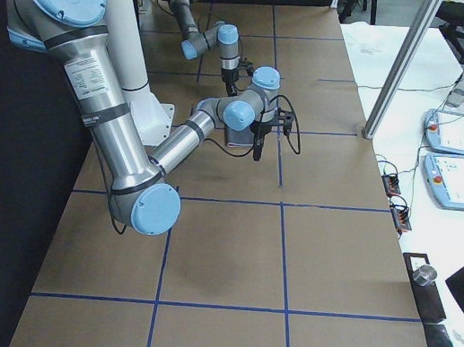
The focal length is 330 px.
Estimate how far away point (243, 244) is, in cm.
114.4
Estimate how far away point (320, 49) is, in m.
1.867
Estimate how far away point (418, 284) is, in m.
1.084
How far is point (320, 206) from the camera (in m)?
1.237
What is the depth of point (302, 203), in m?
1.238
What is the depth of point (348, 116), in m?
1.532
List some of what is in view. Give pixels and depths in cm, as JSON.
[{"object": "black power strip", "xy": [390, 181], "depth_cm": 138.0}, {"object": "silver metal cylinder", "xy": [425, 275], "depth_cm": 109.3}, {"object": "aluminium frame post", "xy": [394, 86], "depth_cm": 121.5}, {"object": "black office chair", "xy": [459, 21], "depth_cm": 305.8}]
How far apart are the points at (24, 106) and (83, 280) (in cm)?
58.5
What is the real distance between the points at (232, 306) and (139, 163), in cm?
55.2
